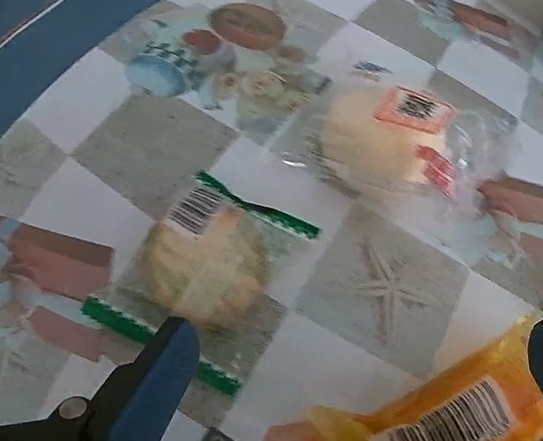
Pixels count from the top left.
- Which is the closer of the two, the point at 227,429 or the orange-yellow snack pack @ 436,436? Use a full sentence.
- Of the point at 227,429 and the orange-yellow snack pack @ 436,436, nearest the camera position is the orange-yellow snack pack @ 436,436.
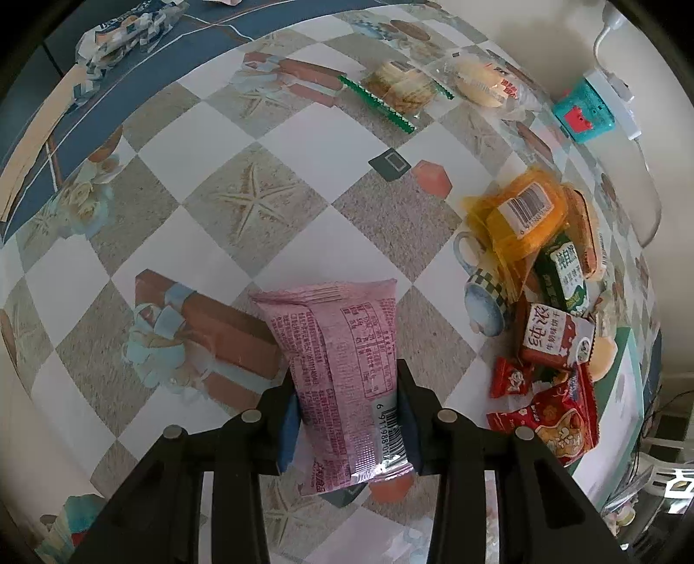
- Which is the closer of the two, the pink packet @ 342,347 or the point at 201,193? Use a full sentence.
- Of the pink packet @ 342,347 and the point at 201,193, nearest the camera position is the pink packet @ 342,347.
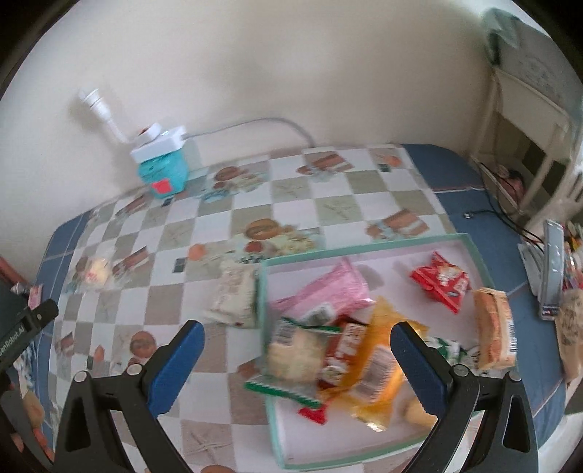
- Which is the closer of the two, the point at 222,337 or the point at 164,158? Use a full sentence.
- Of the point at 222,337 and the point at 164,158, nearest the camera position is the point at 222,337.
